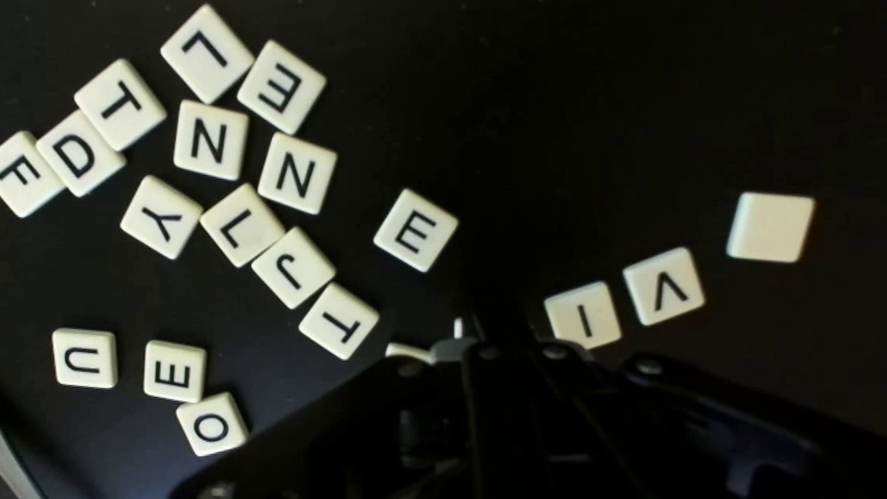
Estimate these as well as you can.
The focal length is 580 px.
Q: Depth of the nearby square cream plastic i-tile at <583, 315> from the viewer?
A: It's roughly 17.4 centimeters from the lens.
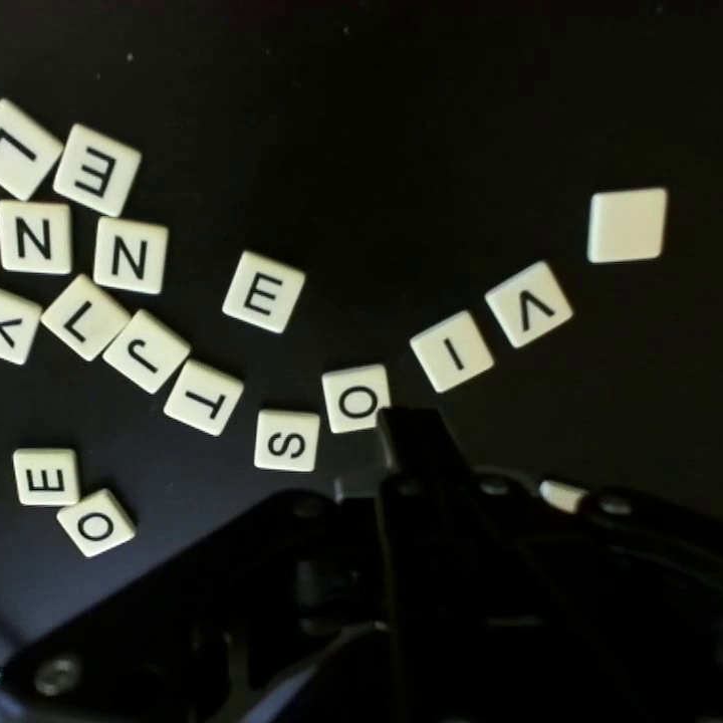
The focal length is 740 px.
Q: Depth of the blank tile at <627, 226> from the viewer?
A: It's roughly 20.1 centimeters from the lens.
